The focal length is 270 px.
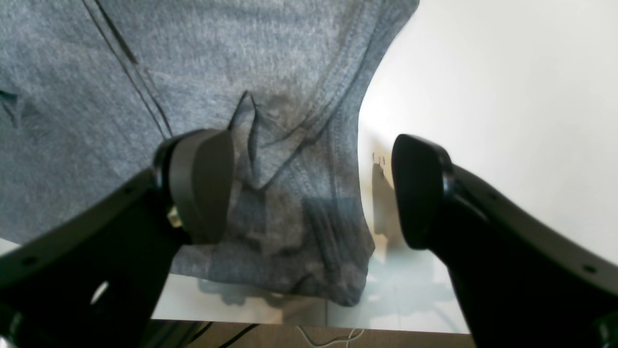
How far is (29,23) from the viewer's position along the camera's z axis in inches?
6.24

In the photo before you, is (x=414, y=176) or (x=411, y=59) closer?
(x=414, y=176)

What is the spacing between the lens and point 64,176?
18.1cm

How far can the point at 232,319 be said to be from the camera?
196 millimetres

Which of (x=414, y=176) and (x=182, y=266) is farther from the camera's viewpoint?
(x=182, y=266)

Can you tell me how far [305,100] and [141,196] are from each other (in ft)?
0.377

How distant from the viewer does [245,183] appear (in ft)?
0.565

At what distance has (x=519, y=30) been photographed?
5.87 inches

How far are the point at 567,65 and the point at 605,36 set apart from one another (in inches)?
1.00

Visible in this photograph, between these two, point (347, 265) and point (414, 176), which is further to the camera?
point (347, 265)

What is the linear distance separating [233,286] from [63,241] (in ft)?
0.508

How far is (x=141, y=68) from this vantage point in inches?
6.45

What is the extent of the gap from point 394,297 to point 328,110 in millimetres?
135

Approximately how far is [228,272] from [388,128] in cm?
14.4

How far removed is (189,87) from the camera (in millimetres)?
164

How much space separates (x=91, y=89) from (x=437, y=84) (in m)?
0.211

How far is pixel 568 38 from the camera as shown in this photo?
0.486ft

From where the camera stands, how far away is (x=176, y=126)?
170 millimetres

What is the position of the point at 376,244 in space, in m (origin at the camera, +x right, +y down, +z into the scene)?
(0.045, 0.047, 0.177)

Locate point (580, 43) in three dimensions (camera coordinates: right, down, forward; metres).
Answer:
(0.154, -0.075, 0.148)

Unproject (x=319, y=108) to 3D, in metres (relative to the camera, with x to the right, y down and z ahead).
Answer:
(0.006, -0.040, 0.162)
